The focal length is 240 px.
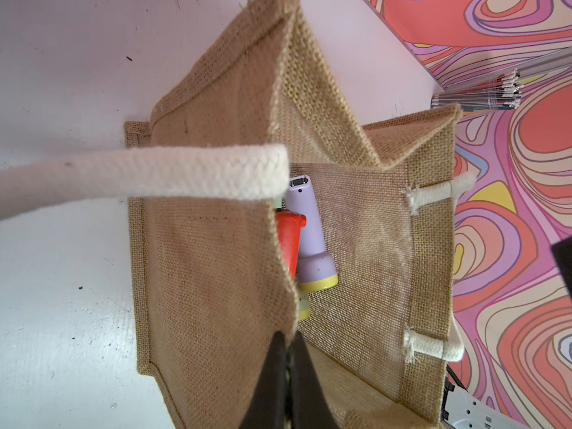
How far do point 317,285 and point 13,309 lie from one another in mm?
273

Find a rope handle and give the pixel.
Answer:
(164, 174)

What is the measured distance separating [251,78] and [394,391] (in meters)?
0.268

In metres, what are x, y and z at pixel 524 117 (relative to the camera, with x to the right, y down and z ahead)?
(0.656, -0.250, 0.655)

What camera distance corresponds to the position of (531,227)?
63.2 cm

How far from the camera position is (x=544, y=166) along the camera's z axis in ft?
2.039

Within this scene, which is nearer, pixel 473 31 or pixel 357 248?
pixel 357 248

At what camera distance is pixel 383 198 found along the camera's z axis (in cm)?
22.1

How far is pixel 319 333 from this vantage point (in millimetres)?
282

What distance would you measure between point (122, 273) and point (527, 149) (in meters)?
0.940

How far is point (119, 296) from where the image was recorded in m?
0.245

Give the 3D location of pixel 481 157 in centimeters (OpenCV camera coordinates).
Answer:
(59.0, -16.2, 72.4)

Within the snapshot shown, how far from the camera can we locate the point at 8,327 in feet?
0.652

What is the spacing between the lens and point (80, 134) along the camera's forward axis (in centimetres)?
21.9

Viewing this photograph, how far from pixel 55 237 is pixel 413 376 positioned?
33.9 cm

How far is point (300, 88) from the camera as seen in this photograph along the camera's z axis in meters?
0.088

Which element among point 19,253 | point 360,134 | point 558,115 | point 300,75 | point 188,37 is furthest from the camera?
point 558,115

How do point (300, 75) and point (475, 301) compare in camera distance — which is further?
point (475, 301)
